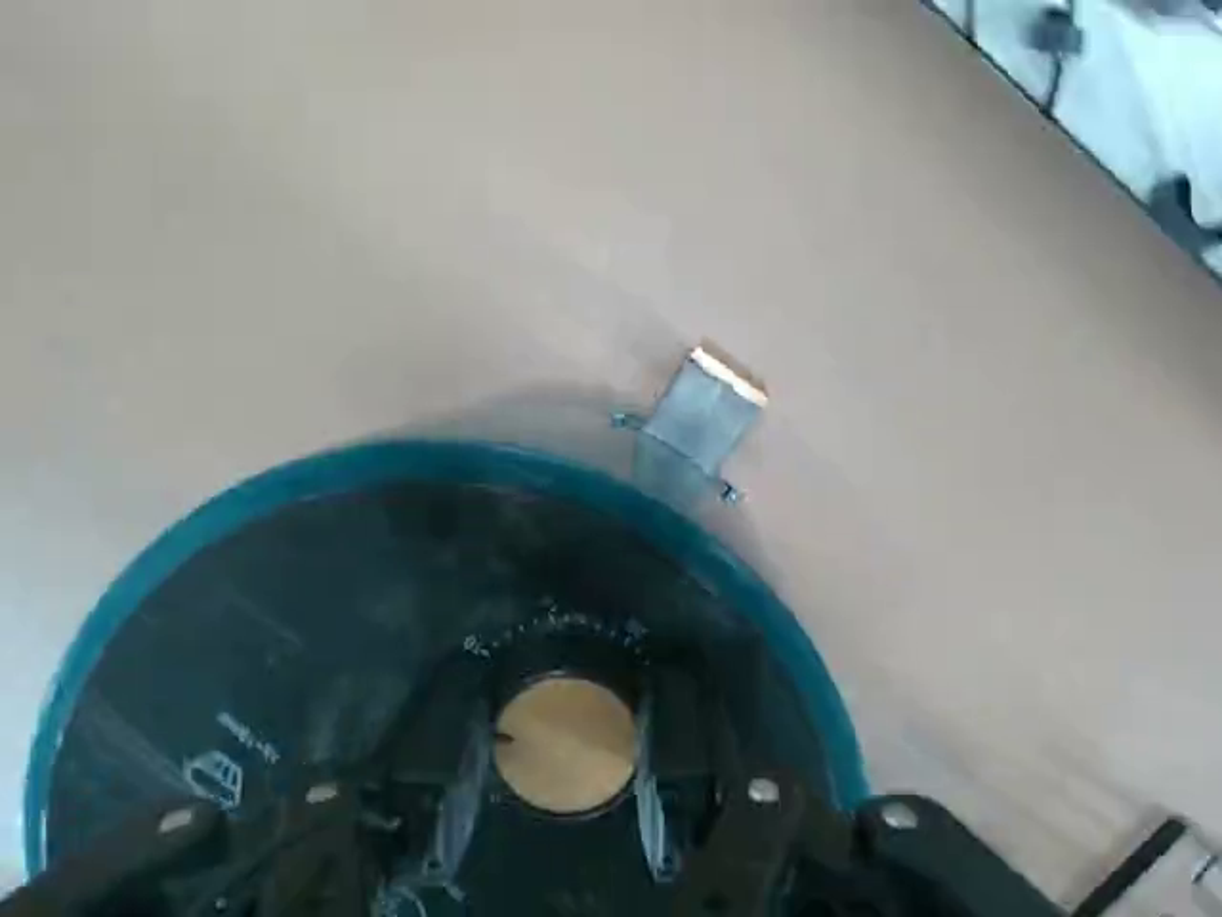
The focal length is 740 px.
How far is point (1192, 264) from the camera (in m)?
0.41
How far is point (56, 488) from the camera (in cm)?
44.4
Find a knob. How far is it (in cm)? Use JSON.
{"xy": [564, 742], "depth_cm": 15.3}
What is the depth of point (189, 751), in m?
0.18
